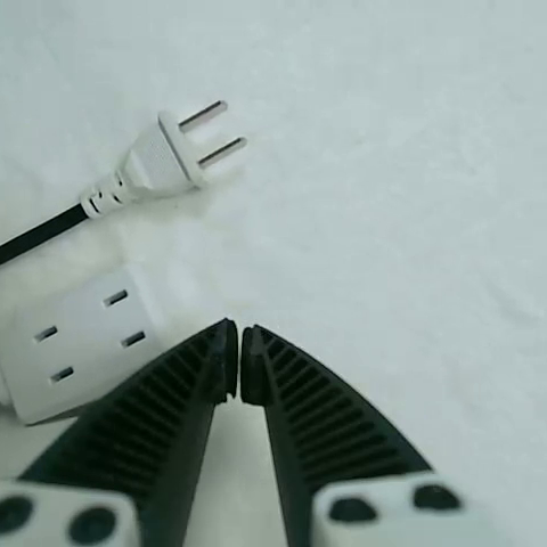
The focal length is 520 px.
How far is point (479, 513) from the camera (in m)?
0.074
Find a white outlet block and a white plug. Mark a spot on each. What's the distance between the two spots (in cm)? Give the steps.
White outlet block: pixel (68, 348), depth ≈ 14.0 cm
White plug: pixel (162, 165), depth ≈ 15.4 cm
Offset in the image plane ≈ 5.7 cm
Depth offset = 15.4 - 14.0 = 1.4 cm
Distance = √(offset in the image plane² + depth offset²) = √(5.7² + 1.4²) = 5.9 cm
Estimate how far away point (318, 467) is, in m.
0.086
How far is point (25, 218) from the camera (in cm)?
16.5
